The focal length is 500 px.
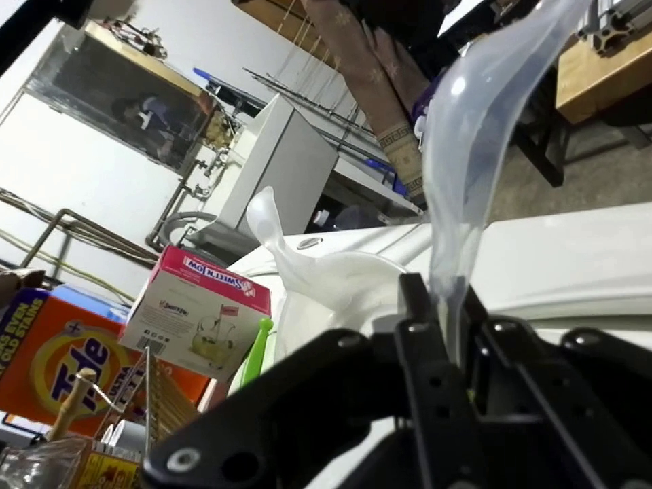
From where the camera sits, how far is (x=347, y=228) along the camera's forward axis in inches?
85.59

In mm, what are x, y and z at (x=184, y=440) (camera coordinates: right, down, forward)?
(-25, 35, 89)

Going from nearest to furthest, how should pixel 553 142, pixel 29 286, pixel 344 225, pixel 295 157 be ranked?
pixel 29 286, pixel 553 142, pixel 295 157, pixel 344 225

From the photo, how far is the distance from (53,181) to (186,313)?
1694 millimetres

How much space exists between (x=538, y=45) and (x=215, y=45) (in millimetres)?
2417

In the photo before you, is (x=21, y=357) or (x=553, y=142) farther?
(x=553, y=142)

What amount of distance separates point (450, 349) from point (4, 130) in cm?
225.3

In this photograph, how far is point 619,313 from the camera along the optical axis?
0.248 meters

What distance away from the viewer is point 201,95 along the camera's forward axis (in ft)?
7.487

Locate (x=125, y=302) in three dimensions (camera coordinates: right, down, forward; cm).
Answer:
(-82.5, 24.0, 208.9)

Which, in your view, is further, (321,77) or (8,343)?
(321,77)

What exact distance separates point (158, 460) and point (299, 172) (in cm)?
198.1

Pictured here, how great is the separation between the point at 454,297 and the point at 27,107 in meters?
2.265

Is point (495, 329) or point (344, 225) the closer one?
point (495, 329)

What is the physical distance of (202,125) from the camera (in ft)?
7.457

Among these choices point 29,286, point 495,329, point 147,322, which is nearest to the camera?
point 495,329

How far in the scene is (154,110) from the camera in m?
2.197

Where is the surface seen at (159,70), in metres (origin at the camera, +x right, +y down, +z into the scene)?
(-0.727, -0.763, 2.219)

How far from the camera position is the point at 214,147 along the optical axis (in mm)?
2283

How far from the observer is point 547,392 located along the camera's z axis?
0.093m

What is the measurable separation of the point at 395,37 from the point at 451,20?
117.4cm

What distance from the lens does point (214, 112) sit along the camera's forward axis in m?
2.301

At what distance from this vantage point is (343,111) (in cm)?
254.9
